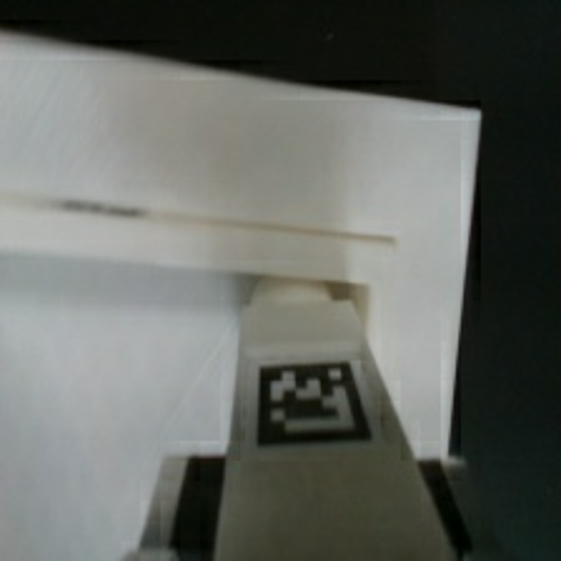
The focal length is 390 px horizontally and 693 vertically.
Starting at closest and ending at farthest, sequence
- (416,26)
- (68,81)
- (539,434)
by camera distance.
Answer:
(68,81), (416,26), (539,434)

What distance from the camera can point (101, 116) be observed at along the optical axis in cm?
9.9

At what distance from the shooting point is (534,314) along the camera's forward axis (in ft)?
0.474

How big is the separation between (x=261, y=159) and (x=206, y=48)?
1.46 inches

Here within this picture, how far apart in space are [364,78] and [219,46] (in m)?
0.047

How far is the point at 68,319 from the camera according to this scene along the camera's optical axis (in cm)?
13.2

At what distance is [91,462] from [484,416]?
14.4 centimetres

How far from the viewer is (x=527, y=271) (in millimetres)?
142

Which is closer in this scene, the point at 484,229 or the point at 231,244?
the point at 231,244

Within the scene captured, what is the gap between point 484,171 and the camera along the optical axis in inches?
5.35

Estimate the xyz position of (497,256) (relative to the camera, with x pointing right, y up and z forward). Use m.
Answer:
(0.075, 0.004, 0.141)

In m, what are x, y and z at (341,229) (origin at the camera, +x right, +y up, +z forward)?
(0.015, 0.007, 0.107)

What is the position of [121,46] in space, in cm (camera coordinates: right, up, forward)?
(-5.0, 4.0, 12.3)

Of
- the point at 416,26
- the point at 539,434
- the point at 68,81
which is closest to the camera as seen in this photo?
the point at 68,81

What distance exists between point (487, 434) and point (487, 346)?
0.020 meters

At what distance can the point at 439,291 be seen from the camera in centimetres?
11.1

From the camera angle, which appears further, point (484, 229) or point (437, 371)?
point (484, 229)

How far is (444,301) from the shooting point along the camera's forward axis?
11.2 centimetres

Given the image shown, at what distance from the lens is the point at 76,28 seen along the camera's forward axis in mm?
121

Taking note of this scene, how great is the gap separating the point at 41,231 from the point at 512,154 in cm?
14.5

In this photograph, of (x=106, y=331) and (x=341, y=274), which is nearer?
(x=341, y=274)

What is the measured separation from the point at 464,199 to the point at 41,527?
15.4 cm

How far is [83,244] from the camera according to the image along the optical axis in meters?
0.103
